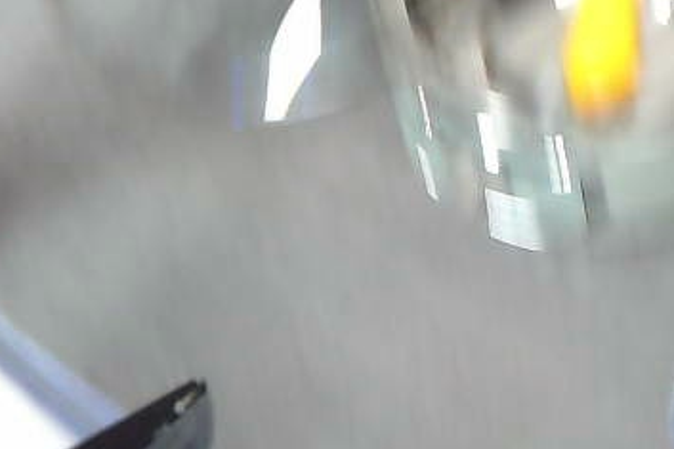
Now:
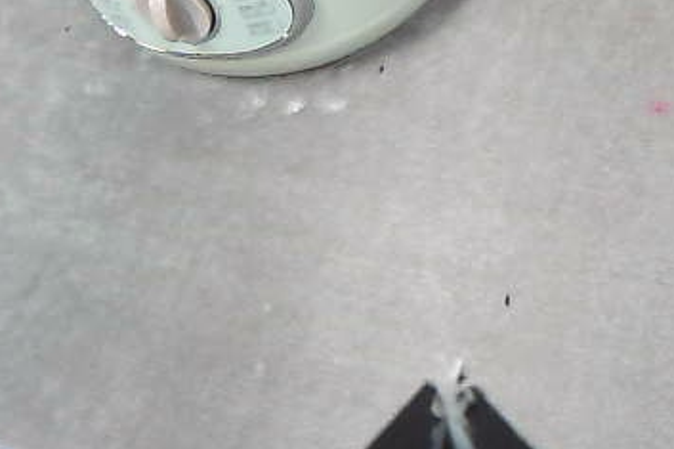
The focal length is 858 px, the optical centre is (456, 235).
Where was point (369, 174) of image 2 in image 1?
[601, 371]
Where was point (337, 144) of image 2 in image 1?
[578, 326]
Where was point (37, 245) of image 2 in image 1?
[285, 325]
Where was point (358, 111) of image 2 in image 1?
[606, 299]
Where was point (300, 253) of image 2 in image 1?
[518, 428]
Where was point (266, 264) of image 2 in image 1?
[484, 427]
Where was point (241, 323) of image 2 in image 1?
out of view
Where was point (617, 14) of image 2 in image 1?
out of view
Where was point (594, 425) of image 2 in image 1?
out of view
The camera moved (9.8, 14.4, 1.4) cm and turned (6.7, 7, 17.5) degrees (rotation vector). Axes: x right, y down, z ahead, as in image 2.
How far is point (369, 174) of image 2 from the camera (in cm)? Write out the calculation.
Same point in image 1: (601, 371)
Lens distortion: small
Without the rotation = (601, 371) rotated by (-6.7, -7, -17.5) degrees = (548, 437)
Disparity in y = 437 - 174 = 263 px
Pixels from centre = 437 - 235 = 202 px
Depth = (focal length * move down - pixels from centre * move ahead) / disparity = (858 * 14.4 - 202 * 1.4) / 263 = (12355.2 - 282.8) / 263 = 12072.4 / 263 = 45.9 cm
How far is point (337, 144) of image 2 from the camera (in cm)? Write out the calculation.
Same point in image 1: (578, 326)
Lens distortion: small
Without the rotation = (578, 326) rotated by (-6.7, -7, -17.5) degrees = (512, 400)
Disparity in y = 400 - 144 = 256 px
Pixels from centre = 400 - 235 = 165 px
Depth = (focal length * move down - pixels from centre * move ahead) / disparity = (858 * 14.4 - 165 * 1.4) / 256 = (12355.2 - 231) / 256 = 12124.2 / 256 = 47.4 cm
